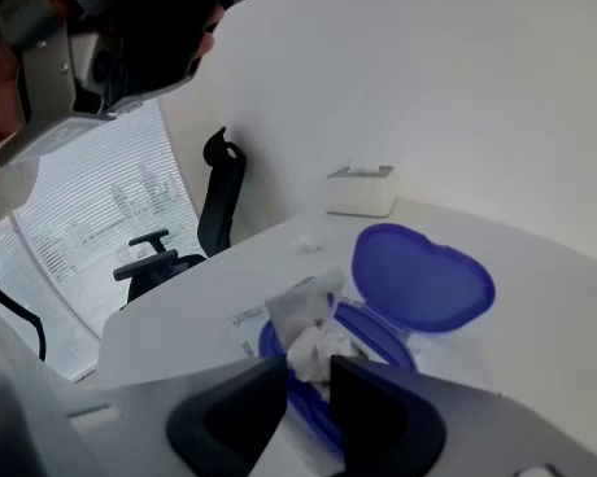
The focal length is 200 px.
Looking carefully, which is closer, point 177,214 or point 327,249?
point 327,249

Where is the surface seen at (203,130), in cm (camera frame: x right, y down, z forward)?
(-55.4, -63.8, 103.1)

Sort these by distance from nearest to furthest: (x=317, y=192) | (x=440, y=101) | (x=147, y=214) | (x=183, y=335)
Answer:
(x=183, y=335)
(x=440, y=101)
(x=317, y=192)
(x=147, y=214)

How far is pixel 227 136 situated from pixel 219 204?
399 millimetres

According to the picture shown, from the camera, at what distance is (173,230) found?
1.385 metres

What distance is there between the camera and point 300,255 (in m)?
0.283

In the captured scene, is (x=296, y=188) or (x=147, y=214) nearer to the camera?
(x=296, y=188)

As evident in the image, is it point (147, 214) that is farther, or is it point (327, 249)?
point (147, 214)

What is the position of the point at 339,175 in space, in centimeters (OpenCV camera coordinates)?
(7.9, -12.5, 37.4)

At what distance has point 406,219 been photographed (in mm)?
327

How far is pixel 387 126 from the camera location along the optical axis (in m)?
0.366

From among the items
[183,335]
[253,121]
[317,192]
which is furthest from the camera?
[253,121]

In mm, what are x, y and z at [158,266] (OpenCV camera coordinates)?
(-446, 78, 551)

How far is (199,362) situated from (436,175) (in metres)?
0.478

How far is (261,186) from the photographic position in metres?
0.883

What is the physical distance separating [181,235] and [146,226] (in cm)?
28.6

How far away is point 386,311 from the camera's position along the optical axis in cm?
12.7

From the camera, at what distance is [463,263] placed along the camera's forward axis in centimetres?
11.3

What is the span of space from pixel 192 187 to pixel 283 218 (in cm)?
68.4

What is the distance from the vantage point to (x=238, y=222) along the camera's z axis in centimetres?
124.6

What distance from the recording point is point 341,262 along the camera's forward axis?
0.251m

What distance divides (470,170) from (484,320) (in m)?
0.285

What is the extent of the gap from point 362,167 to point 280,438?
0.423m
